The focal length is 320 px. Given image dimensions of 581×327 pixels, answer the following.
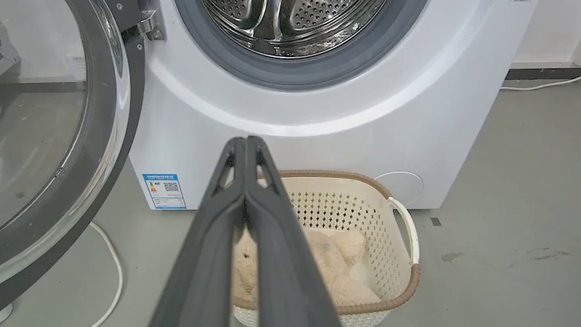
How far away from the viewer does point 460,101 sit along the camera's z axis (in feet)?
1.657

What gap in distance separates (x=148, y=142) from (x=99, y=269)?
285 millimetres

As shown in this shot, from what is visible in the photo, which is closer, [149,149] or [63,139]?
[63,139]

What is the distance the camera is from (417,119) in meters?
0.525

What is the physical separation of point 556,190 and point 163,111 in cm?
87.5

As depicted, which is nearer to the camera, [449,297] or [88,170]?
[88,170]

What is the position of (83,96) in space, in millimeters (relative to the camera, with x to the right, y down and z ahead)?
(-225, -71, 320)

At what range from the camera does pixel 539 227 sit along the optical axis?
0.718 m

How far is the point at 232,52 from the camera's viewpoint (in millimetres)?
456

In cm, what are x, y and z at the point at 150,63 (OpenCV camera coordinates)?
(-20.5, -14.5, 44.1)

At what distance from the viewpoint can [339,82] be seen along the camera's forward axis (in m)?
0.496

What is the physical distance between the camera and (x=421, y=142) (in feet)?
1.843

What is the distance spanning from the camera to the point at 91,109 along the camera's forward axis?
1.082 feet

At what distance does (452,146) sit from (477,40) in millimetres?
194

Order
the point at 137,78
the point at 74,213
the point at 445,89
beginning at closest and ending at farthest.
the point at 74,213, the point at 137,78, the point at 445,89

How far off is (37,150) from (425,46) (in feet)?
1.660

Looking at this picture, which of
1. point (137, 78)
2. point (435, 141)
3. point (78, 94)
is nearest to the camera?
point (78, 94)

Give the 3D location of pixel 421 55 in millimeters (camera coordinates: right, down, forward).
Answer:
(188, -156, 468)

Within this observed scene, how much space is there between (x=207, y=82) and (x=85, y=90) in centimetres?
19.4

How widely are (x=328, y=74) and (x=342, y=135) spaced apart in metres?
0.112

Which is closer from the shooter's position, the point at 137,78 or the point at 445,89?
the point at 137,78

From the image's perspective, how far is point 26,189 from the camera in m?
0.311

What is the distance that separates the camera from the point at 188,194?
638 millimetres
